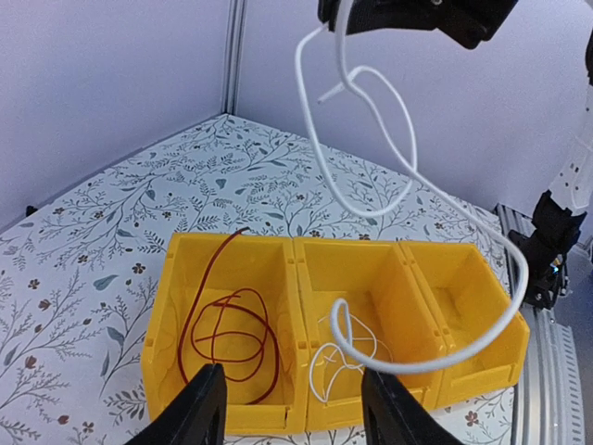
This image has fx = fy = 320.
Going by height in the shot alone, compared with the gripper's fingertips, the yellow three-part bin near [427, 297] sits higher.
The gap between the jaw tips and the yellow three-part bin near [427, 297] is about 22.4 centimetres.
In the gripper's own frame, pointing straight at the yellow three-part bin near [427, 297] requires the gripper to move down.
